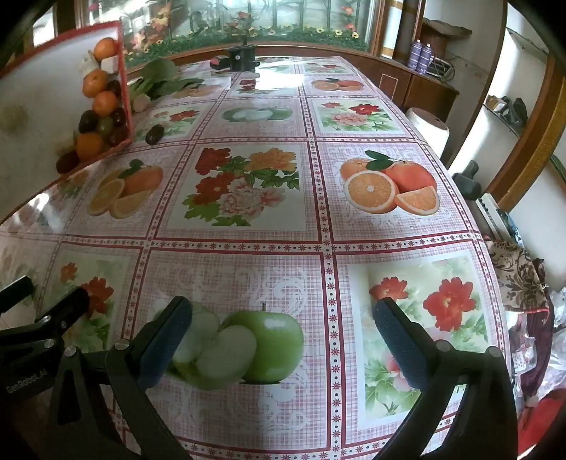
From where the picture was taken, the spot at (289,53) is about 863 mm away.
The distance between the lens and the spot at (283,362) is 96 mm.
The range offset of the spot at (294,195) beyond the spot at (380,331) is 62 mm.
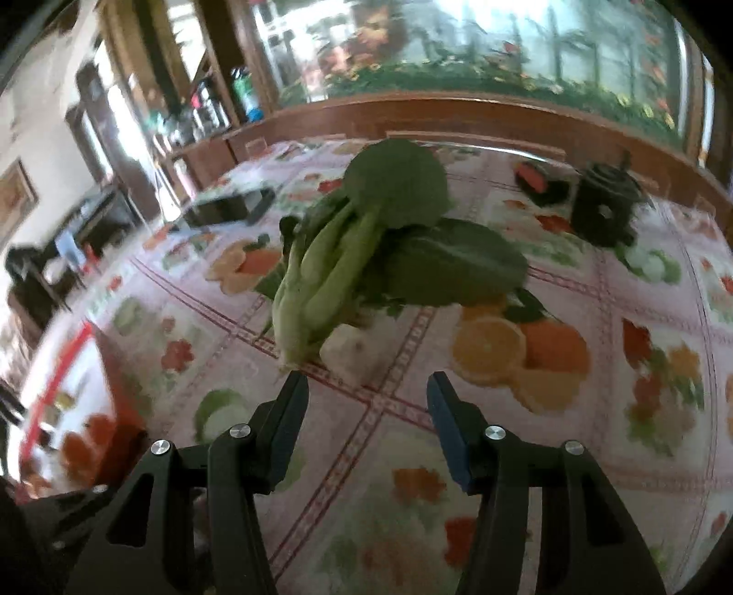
From where the picture was taken, the spot at (356,73) is about 815 mm away.
The distance between the lens and the spot at (217,100) is 1149 mm.
The range offset of the spot at (327,237) beyond the spot at (528,429) is 62 mm.
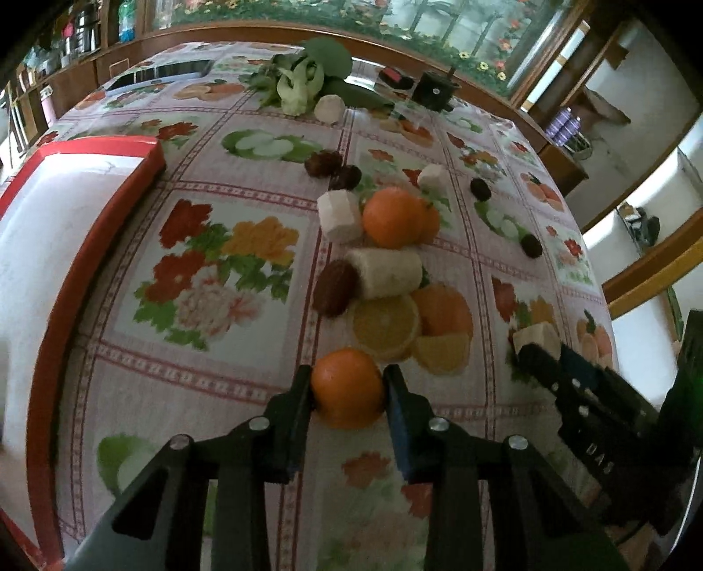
From where the picture was taken, the spot at (333,272) is about 136 mm away.
The distance between the lens and the spot at (552,164) is 950 mm.
The range offset of the spot at (541,318) beyond the spot at (429,488) is 81 mm.
